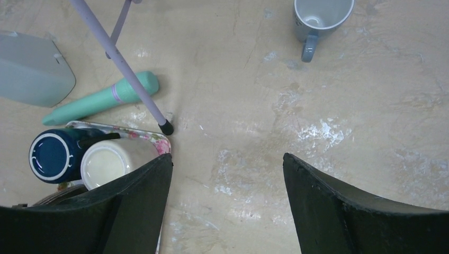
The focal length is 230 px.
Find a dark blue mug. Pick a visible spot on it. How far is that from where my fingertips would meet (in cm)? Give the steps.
Where the fingertips would meet: pixel (225, 170), depth ~ 14.8 cm
Dark blue mug: pixel (60, 145), depth ~ 33.3 cm
Ahead = object depth - fingertip depth = 33.3 - 14.8 = 18.5 cm
Right of the fingertips ~ -24.5 cm
Down from the fingertips ~ -0.3 cm
Total distance = sqrt(ahead**2 + right**2 + down**2) = sqrt(18.5**2 + (-24.5)**2 + (-0.3)**2) = 30.7 cm
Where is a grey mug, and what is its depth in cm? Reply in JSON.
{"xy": [320, 15], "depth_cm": 35.1}
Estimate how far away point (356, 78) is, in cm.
34.6
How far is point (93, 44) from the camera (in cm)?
42.3
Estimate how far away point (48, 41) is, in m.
0.424
